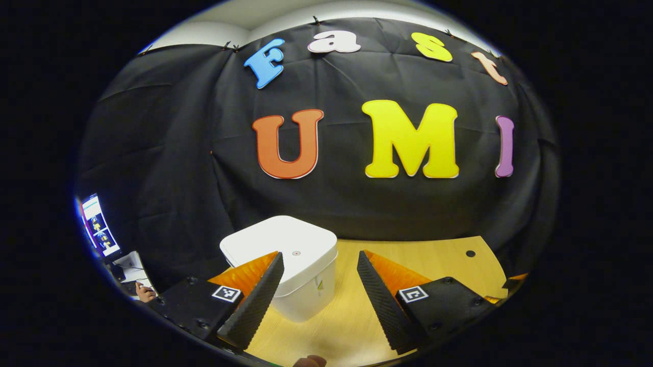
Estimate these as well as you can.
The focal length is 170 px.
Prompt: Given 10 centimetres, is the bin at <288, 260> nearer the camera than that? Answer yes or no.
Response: no

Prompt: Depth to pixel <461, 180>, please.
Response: 43.5 centimetres.

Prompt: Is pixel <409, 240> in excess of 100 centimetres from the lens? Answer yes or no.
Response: no

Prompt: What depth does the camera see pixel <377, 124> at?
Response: The camera is 46.9 centimetres from pixel <377, 124>.

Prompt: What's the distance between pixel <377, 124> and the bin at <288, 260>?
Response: Approximately 49.0 centimetres.

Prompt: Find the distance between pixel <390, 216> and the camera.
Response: Pixel <390, 216> sits about 55.5 centimetres away.

